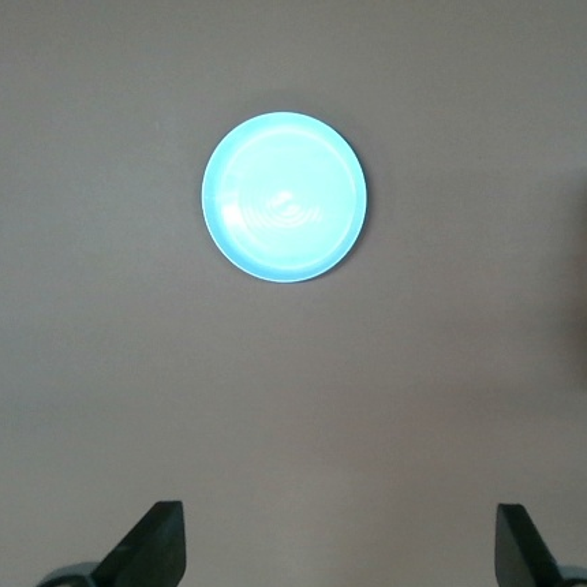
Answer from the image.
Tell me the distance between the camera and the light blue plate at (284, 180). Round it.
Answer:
23 in.
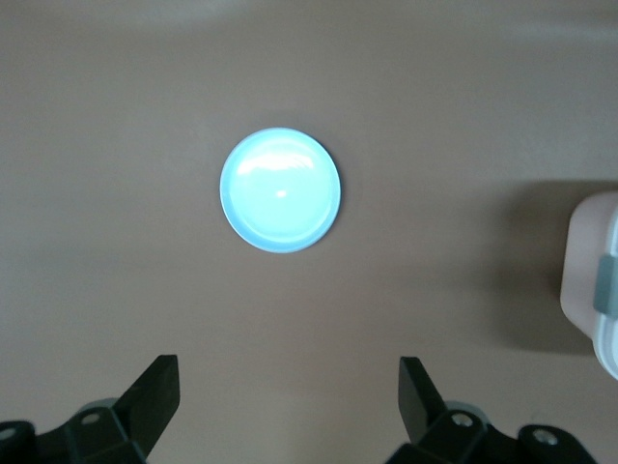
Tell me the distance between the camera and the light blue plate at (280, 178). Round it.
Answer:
23 in.
